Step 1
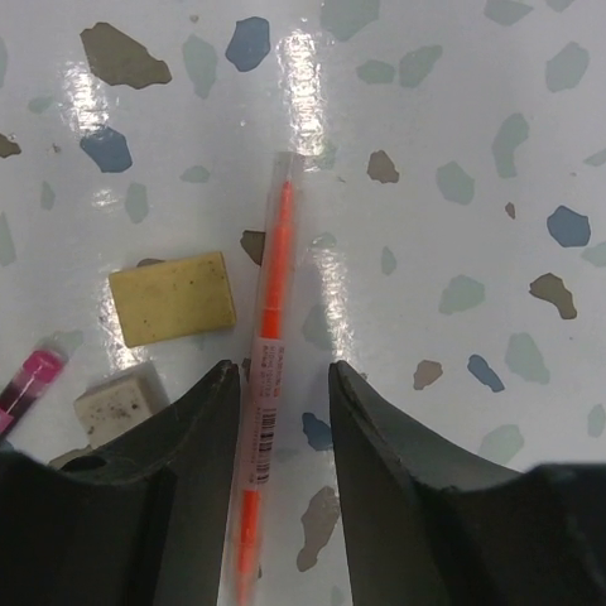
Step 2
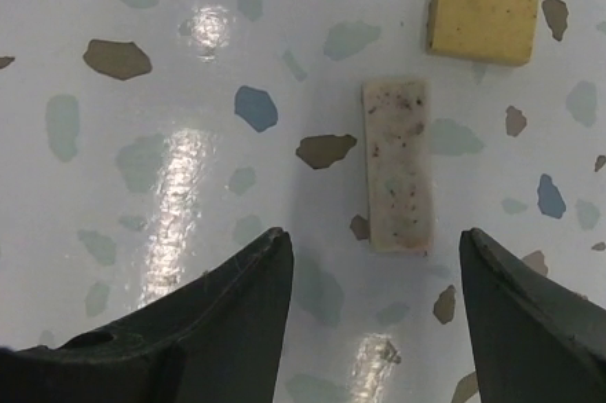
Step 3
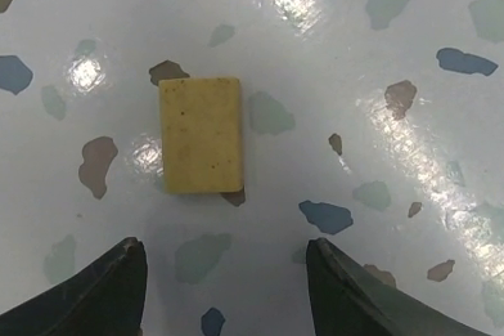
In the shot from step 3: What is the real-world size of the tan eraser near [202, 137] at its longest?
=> Probably 0.032 m.
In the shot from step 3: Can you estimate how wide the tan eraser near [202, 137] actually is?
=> The tan eraser near [202, 137]: about 0.022 m.
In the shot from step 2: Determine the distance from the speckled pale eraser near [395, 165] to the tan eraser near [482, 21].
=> The distance is about 0.052 m.
